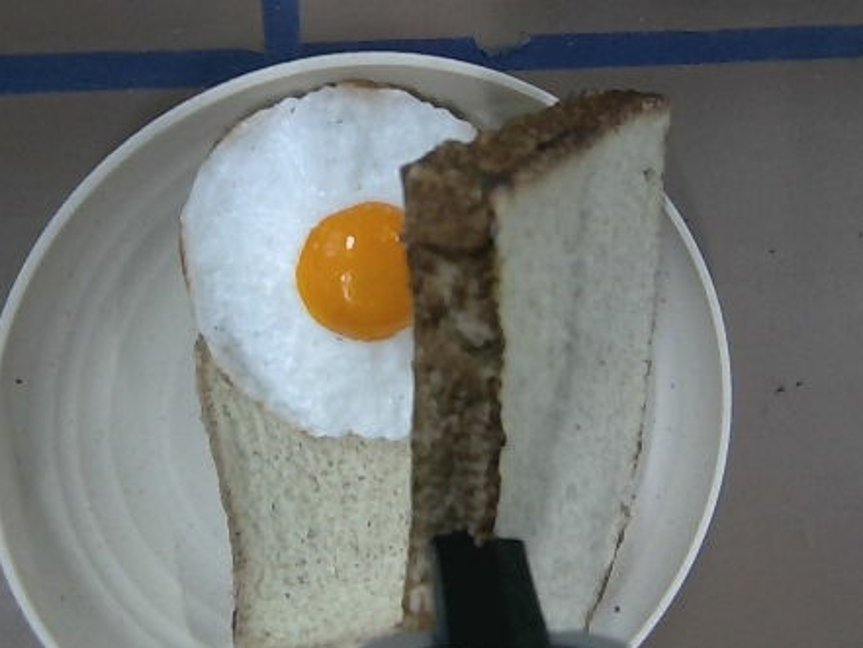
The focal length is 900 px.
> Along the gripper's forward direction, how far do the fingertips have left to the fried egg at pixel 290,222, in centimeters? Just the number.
7.1
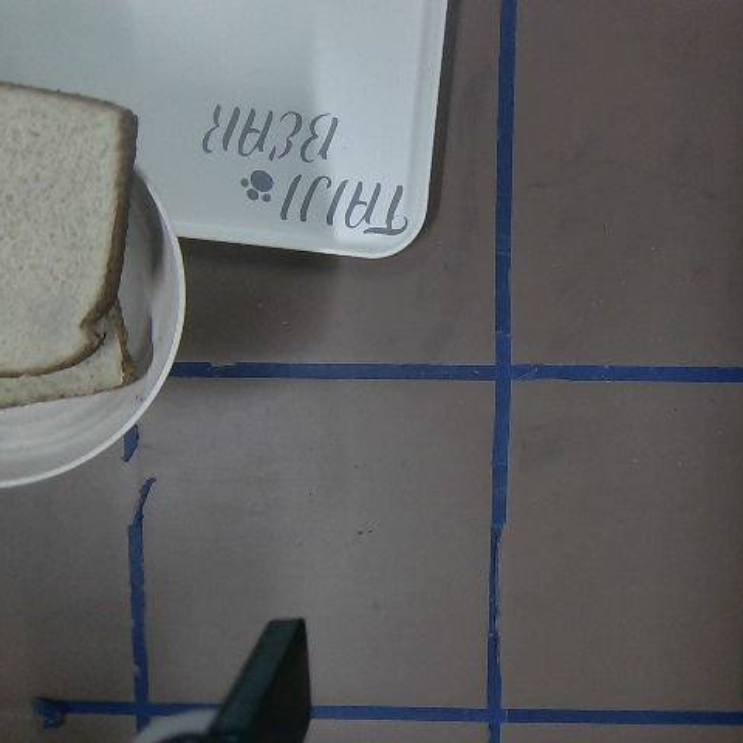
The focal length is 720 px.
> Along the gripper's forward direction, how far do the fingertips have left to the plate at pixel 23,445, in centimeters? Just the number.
19.4
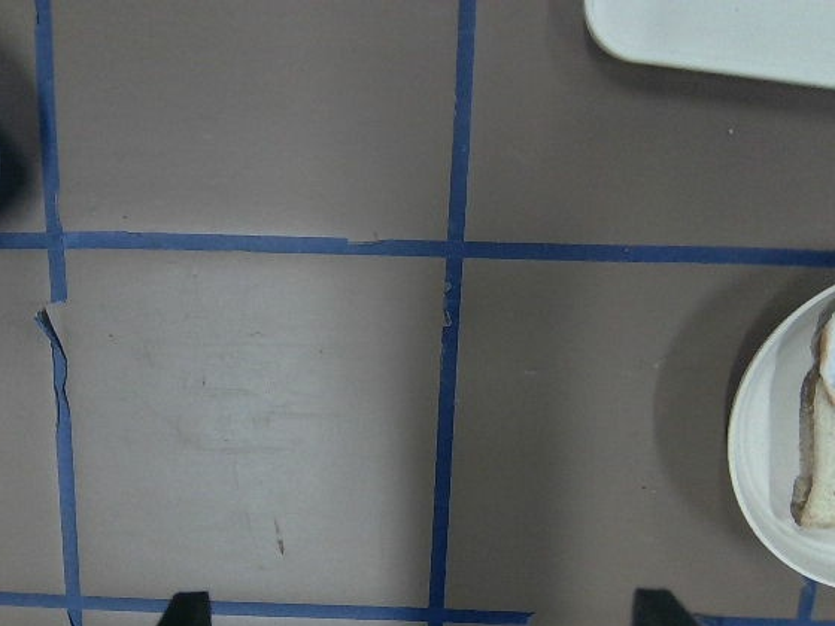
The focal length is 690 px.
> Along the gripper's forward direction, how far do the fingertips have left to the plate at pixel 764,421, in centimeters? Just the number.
26.2
